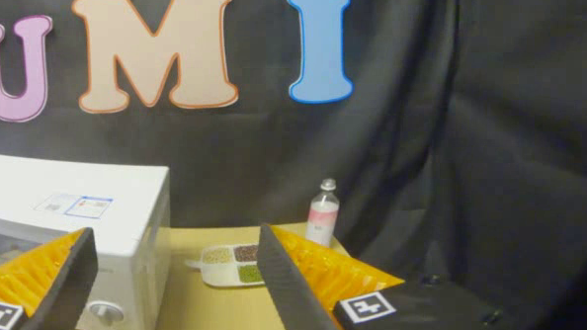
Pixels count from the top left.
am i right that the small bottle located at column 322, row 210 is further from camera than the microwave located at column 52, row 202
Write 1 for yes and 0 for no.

1

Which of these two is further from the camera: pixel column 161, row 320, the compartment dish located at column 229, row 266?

compartment dish located at column 229, row 266

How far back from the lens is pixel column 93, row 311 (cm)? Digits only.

28.9

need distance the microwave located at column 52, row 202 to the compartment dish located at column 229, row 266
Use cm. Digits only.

40.0

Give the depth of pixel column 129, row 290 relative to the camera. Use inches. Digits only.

11.4

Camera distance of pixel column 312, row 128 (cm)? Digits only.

77.8

